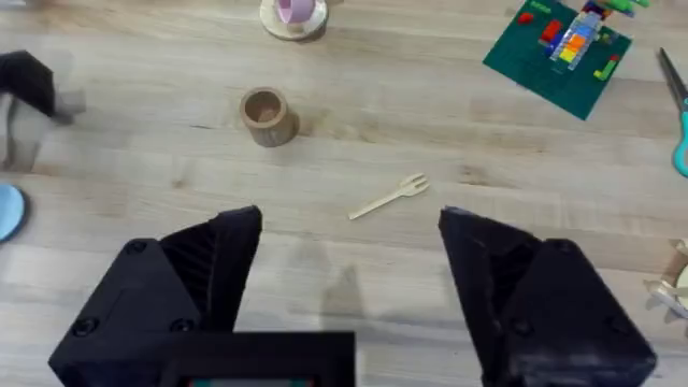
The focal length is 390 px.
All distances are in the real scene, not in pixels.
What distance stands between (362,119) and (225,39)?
24.1cm

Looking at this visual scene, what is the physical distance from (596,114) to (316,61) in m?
0.394

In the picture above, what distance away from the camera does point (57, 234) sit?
0.489 meters

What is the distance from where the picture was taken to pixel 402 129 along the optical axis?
531mm

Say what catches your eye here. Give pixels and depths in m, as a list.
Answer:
- wooden fork [389, 198]: 0.495 m
- tan wooden cup [264, 114]: 0.511 m

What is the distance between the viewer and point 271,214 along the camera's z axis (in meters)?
0.495

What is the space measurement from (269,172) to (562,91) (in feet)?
1.374

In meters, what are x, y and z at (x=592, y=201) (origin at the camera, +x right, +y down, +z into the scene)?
(0.310, 0.017, 0.499)

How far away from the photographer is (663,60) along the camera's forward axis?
1.845 feet

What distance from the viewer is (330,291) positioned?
0.465m

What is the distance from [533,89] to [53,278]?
0.666 m

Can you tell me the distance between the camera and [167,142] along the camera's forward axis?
0.527m

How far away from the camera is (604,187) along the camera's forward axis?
50.5cm

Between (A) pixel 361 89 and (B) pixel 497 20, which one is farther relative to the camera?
(B) pixel 497 20

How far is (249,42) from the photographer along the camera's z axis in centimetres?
57.7

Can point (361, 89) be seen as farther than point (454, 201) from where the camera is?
Yes

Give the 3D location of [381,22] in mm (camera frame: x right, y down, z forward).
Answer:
(48, -248, 587)
